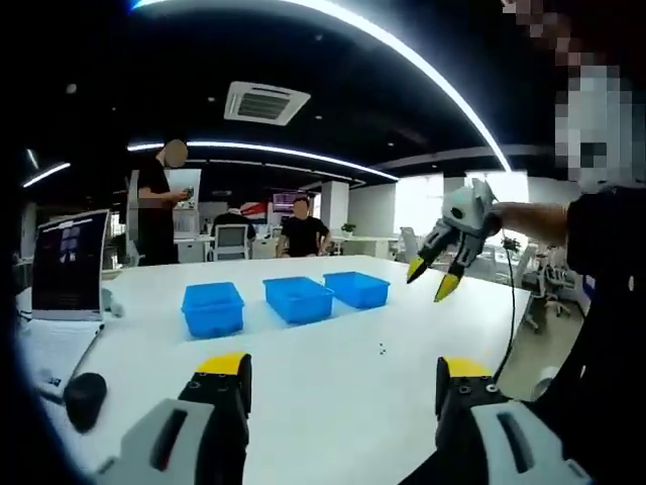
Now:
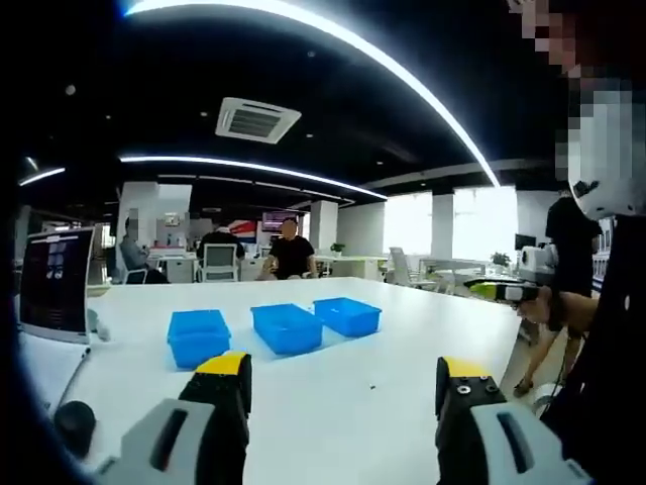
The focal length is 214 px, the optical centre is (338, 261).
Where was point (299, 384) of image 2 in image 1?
[309, 350]
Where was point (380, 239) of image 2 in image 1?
[391, 220]
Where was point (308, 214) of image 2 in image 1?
[319, 195]
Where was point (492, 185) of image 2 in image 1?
[503, 169]
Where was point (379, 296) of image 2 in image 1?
[389, 271]
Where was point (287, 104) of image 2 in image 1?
[296, 87]
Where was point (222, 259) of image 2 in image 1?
[233, 239]
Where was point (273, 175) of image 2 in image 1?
[283, 157]
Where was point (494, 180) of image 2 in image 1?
[505, 164]
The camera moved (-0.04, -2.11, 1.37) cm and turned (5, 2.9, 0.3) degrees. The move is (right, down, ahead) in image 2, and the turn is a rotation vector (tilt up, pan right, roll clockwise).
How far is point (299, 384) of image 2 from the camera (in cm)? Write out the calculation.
Match in image 1: (309, 350)
Lens distortion: too large to triangulate
Estimated depth ≈ 28.5 cm
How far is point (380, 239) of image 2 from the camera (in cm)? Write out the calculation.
Match in image 1: (391, 220)
Lens distortion: small
With the camera's turn undone = (391, 220) rotated by (-5, -2.9, -0.3) degrees = (379, 239)
Disparity in x = 379 − 380 = -1 px, too small to triangulate
Estimated depth ≈ 512.1 cm
